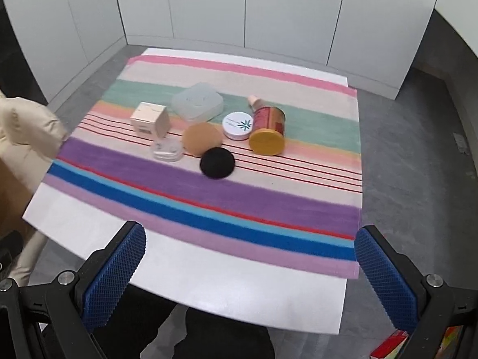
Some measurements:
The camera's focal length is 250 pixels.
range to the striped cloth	14.3 inches
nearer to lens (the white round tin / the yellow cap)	The yellow cap
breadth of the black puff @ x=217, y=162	2.2 inches
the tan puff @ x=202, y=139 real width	2.8 inches
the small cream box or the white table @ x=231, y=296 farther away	The small cream box
